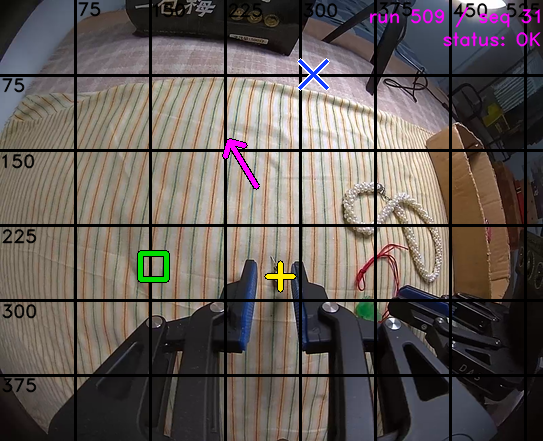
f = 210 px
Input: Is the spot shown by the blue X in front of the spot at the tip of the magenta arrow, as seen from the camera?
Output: nope
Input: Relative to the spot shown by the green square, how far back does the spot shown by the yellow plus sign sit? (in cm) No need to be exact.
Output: 2cm
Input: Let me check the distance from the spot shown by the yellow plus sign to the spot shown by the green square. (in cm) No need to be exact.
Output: 8cm
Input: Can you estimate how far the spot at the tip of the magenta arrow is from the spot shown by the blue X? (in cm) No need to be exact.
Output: 15cm
